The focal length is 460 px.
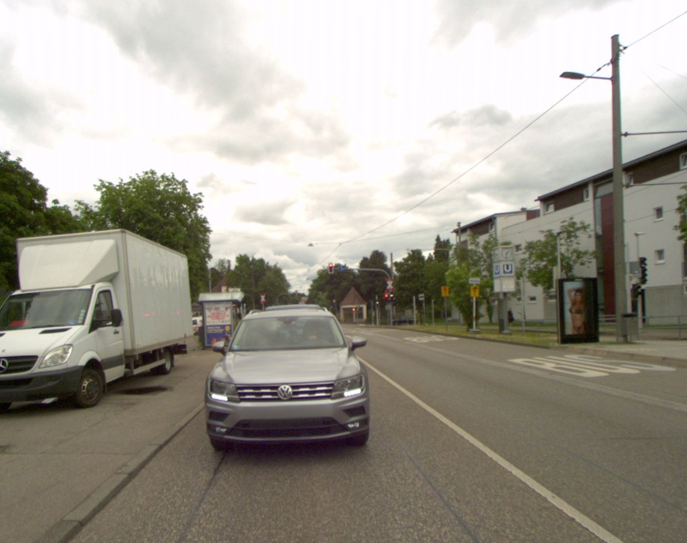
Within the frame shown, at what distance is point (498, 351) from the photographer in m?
17.8

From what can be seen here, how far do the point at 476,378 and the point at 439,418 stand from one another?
14.9 feet

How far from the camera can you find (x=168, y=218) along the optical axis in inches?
1847

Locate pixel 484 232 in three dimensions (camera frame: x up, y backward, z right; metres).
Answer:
(3.89, -50.94, 14.40)

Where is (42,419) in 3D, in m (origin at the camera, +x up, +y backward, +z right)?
(-2.49, -7.04, -5.13)

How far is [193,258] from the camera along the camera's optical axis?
4456 centimetres

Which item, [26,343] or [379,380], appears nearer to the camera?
[26,343]

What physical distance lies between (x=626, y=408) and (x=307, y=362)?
5.76m

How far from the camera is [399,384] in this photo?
1039 cm

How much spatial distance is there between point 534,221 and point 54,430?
44.4m

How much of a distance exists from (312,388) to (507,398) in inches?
220

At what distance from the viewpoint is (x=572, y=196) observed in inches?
1545

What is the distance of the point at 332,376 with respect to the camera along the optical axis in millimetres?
4912

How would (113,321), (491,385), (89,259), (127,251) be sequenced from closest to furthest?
(113,321)
(89,259)
(127,251)
(491,385)

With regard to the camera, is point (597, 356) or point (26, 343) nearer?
point (26, 343)

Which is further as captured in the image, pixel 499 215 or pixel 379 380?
pixel 499 215

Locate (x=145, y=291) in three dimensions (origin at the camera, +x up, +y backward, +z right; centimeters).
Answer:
(-45, -1007, -458)

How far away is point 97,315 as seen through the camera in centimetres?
887

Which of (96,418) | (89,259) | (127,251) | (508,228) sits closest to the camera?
(96,418)

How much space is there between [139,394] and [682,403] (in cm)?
1032

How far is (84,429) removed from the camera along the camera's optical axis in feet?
20.7

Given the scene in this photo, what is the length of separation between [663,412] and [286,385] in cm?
660

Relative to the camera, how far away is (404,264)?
64.0m
